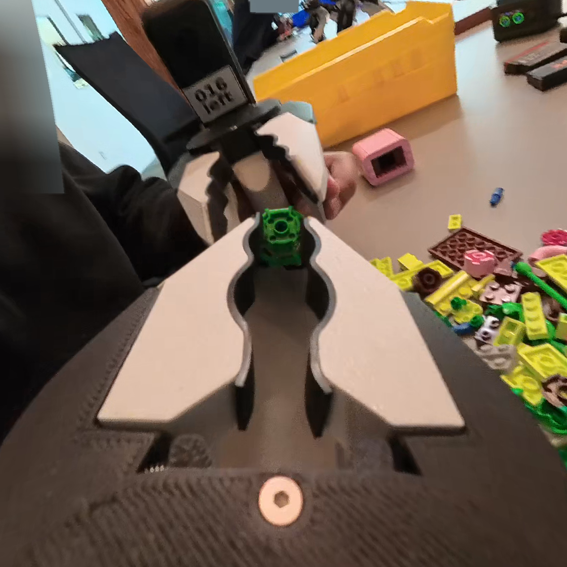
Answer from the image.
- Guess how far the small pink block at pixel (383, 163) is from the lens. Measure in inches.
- 14.3 inches
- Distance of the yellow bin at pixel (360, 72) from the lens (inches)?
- 16.4 inches
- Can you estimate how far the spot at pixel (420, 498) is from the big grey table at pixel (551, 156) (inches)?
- 12.8 inches
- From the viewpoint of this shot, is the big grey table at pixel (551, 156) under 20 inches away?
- Yes
